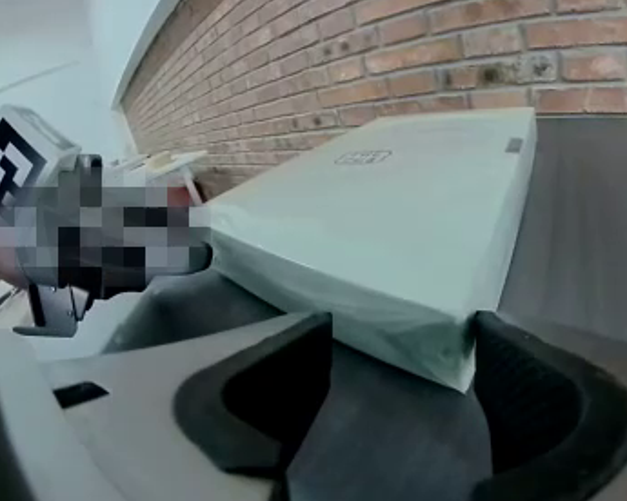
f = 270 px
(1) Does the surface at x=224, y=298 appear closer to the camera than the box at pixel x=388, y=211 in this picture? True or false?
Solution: false
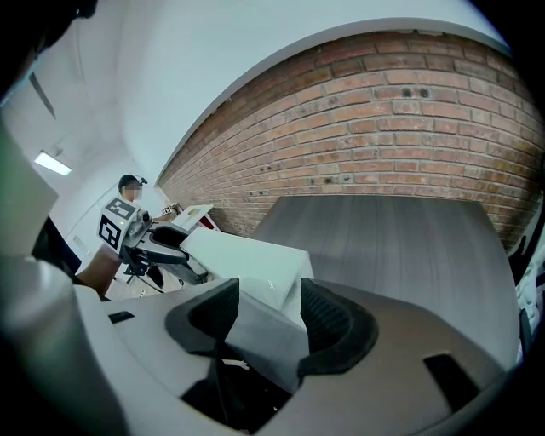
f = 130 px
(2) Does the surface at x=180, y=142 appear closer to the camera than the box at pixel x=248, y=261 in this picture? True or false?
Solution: false
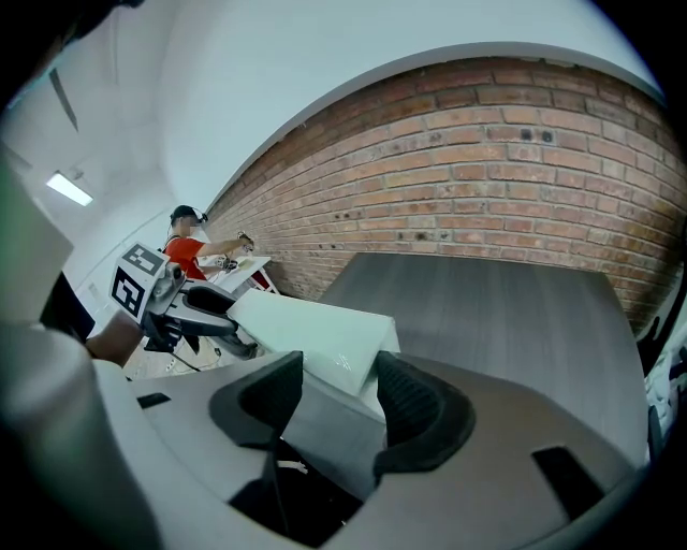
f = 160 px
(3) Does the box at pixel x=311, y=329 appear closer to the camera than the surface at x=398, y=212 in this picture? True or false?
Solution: true
